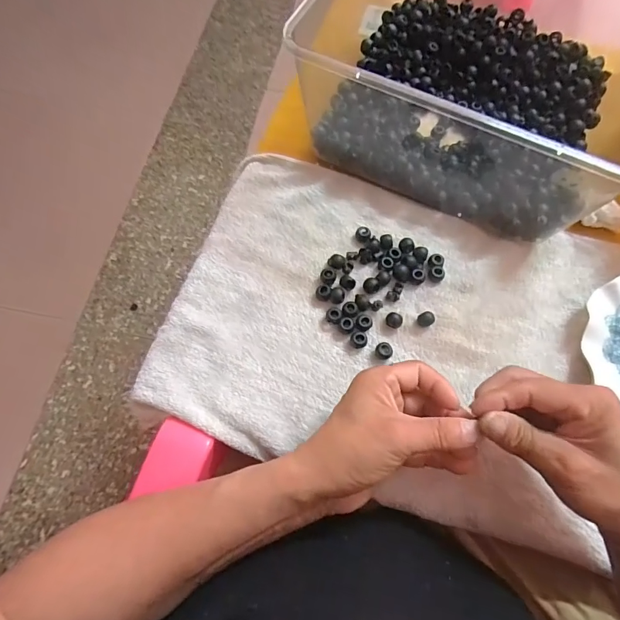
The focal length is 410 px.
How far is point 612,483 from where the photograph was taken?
245 millimetres

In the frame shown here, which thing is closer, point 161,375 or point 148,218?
point 161,375

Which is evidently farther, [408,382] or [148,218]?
[148,218]

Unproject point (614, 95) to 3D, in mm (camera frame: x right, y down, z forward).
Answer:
(362, -255, 483)

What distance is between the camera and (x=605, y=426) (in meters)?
0.251

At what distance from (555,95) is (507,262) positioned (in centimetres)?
20.8

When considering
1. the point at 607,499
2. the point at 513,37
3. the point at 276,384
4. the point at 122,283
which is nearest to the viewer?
the point at 607,499

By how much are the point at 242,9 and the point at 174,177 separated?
0.725 m

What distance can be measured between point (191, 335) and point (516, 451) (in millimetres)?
280

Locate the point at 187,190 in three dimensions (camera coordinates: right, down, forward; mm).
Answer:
(-322, -314, 1070)

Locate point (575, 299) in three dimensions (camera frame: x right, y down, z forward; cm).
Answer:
(25.7, -1.0, 39.3)

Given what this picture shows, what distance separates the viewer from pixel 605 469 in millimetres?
247

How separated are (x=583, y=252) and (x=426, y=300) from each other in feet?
0.561

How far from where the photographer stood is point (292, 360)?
370 millimetres

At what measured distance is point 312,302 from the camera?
39.2 centimetres

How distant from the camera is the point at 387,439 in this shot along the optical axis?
0.863 feet

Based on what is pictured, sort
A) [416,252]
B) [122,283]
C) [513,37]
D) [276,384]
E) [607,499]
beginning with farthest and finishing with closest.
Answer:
[122,283], [513,37], [416,252], [276,384], [607,499]

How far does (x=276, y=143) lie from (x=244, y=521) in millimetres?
401

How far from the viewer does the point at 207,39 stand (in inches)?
50.82

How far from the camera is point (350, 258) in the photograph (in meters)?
0.405

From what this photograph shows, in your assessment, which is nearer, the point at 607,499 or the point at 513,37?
the point at 607,499

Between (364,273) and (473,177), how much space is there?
5.79 inches

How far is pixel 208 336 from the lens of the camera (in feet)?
1.246
